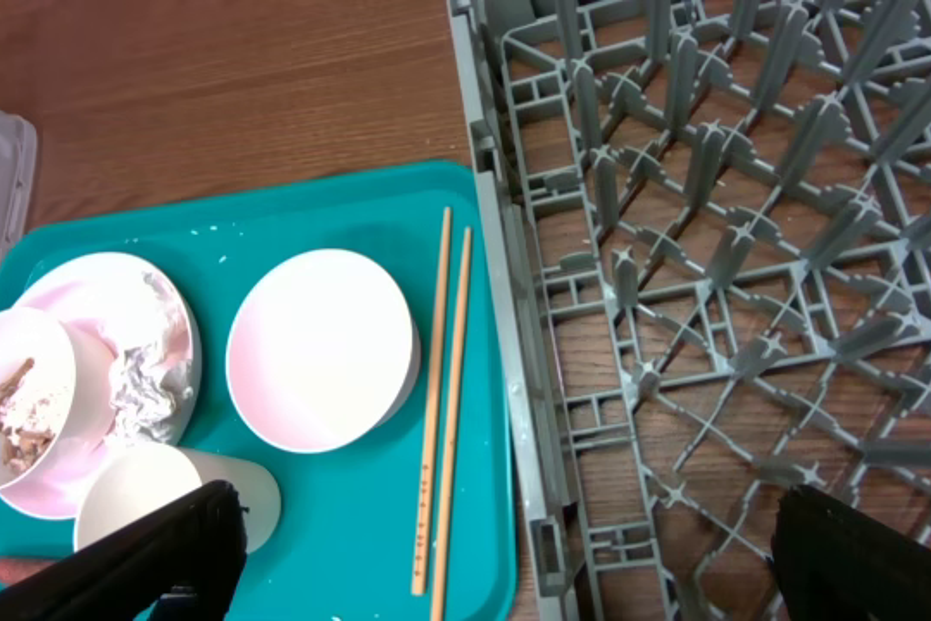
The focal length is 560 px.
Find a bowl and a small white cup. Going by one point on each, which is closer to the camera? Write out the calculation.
Bowl: pixel (323, 356), depth ≈ 36.6 cm
Small white cup: pixel (19, 335), depth ≈ 40.5 cm
Compare the depths: 36.6 < 40.5
Answer: bowl
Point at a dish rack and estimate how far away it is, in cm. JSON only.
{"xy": [771, 166], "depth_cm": 32.5}
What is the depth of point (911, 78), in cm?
31.3
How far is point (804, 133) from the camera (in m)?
0.277
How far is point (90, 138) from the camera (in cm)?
48.0
